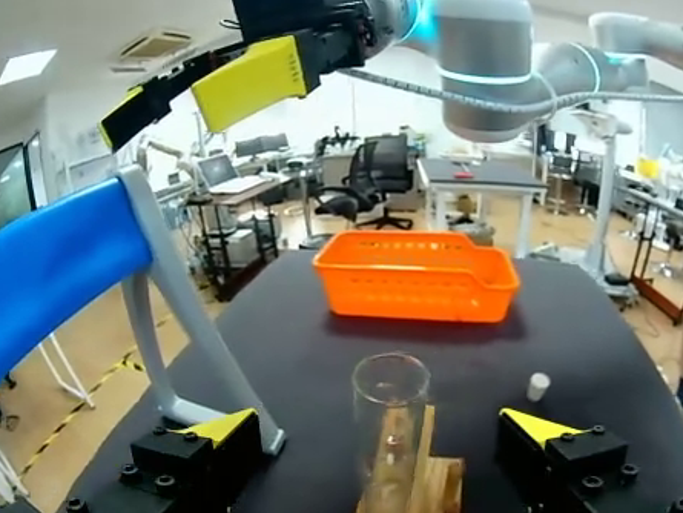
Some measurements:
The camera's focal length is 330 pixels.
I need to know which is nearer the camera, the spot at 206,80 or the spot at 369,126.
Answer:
The spot at 206,80.
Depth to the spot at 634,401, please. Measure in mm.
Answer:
237 millimetres.
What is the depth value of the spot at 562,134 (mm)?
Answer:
4061 millimetres.
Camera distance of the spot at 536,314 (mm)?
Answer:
435 millimetres.
